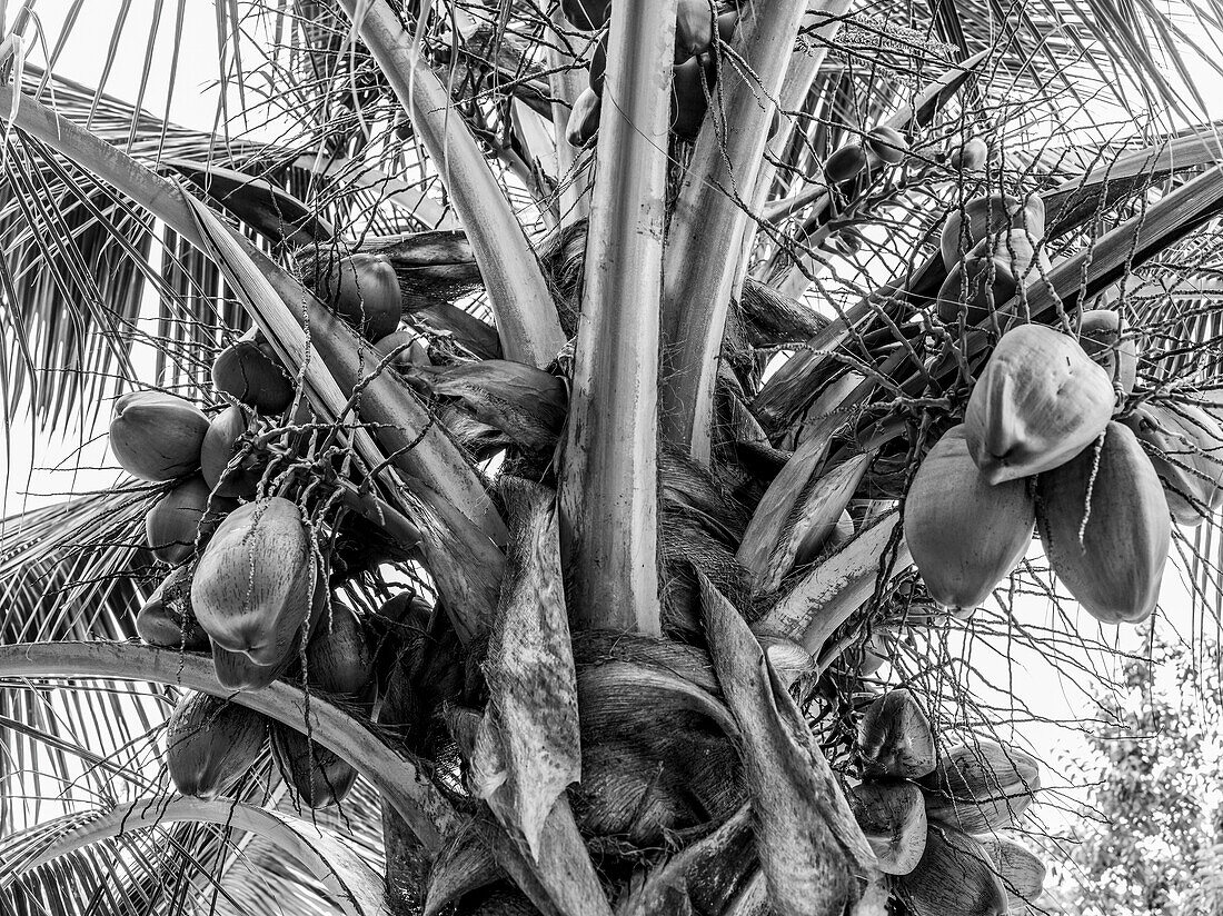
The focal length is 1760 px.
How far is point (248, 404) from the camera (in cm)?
231.0
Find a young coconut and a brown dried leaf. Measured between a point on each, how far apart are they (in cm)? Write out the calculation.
Young coconut: at (1107, 526), depth ≈ 177.7 cm
Brown dried leaf: at (530, 675), depth ≈ 199.9 cm
Gap across the image ≈ 61.7 cm
Depth gap = 199.9 - 177.7 = 22.2 cm
Straight-line distance = √(gap across the image² + depth gap²) = √(61.7² + 22.2²) = 65.6 cm
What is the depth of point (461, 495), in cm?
217.9
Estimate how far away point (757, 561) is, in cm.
226.5
